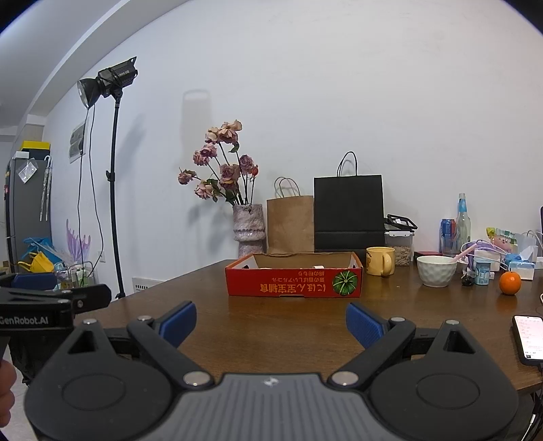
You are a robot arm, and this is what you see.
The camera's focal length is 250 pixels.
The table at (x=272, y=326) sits 43.5 cm from the camera.
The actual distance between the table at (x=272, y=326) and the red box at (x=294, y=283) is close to 15.6 cm.
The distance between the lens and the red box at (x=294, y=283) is 57.2 cm.
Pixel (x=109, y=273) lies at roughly 157.1 cm from the camera.
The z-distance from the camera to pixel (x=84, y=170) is 158.4 cm.
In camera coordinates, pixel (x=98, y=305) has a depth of 15.3 cm.
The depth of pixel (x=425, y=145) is 80.2 cm.
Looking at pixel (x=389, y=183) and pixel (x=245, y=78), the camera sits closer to pixel (x=389, y=183).
